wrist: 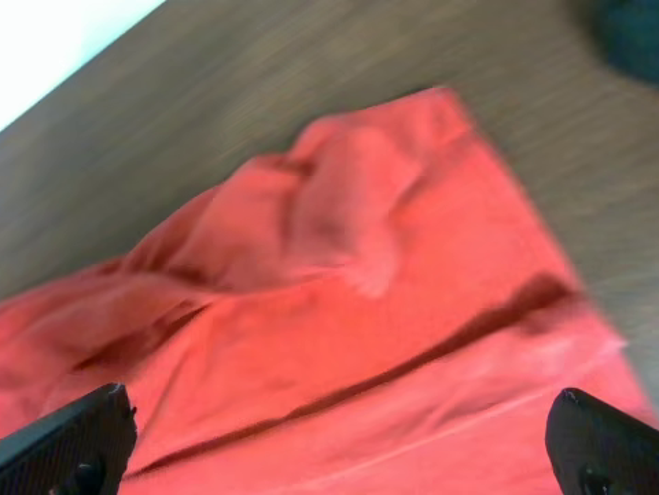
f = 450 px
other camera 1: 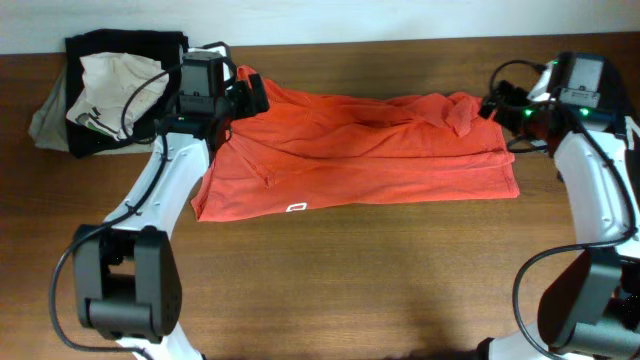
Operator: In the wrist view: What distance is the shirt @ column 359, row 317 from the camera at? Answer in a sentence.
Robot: The depth is 10.6 inches.
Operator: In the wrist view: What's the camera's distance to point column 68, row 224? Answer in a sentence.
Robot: I'd estimate 14.6 inches.
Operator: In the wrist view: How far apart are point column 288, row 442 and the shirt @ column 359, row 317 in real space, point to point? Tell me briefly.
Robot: roughly 3.6 inches
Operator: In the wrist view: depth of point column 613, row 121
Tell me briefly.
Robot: 9.0 inches, roughly.
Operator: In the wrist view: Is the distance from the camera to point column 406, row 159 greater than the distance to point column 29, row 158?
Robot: no
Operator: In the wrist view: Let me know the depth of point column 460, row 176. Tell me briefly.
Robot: Close to 10.0 inches.
